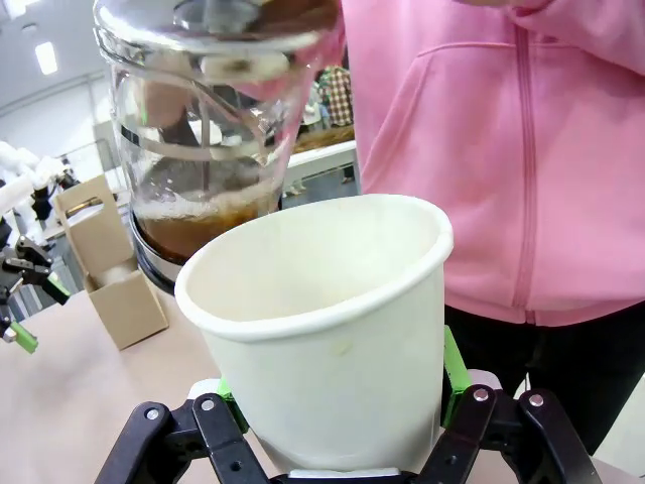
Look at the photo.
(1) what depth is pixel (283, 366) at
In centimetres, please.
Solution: It's 7.6 cm away.
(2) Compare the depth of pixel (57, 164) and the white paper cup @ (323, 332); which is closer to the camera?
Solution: Pretty sure it's the white paper cup @ (323, 332).
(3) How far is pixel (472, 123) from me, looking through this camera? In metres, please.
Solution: Estimated at 0.240 m.
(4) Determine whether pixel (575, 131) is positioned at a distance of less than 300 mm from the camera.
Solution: yep
